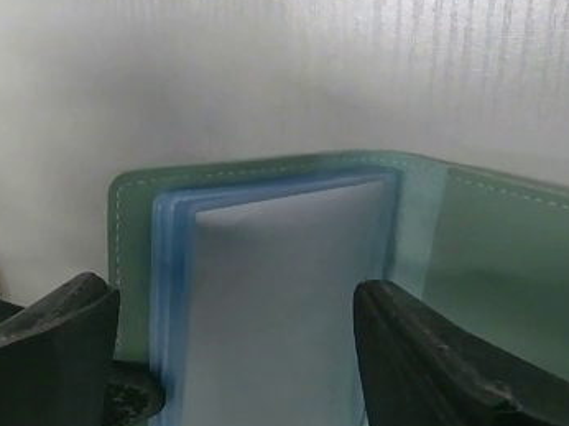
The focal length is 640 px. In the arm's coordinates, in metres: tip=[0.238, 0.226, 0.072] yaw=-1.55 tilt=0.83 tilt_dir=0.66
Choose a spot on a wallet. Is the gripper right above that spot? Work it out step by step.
Wallet: at (239, 259)
Going straight down, the gripper lands at: (286, 273)
Error right in the picture ~ -0.008 m
Error up in the picture ~ 0.005 m
Picture right, in the arm's axes = (cos(yaw), sin(yaw)) = (cos(-1.55), sin(-1.55)) = (0.021, -1.000)
Picture up, in the arm's axes = (-sin(yaw), cos(yaw)) = (1.000, 0.021)
Move = error right * picture right + error up * picture up = -0.008 * (0.021, -1.000) + 0.005 * (1.000, 0.021) = (0.005, 0.008) m
New position = tip + move = (0.238, 0.226) + (0.005, 0.008) = (0.243, 0.234) m
Length of the move = sqrt(0.005**2 + 0.008**2) = 0.009 m
Lined up (within 0.02 m)? 0.009 < 0.02, so yes
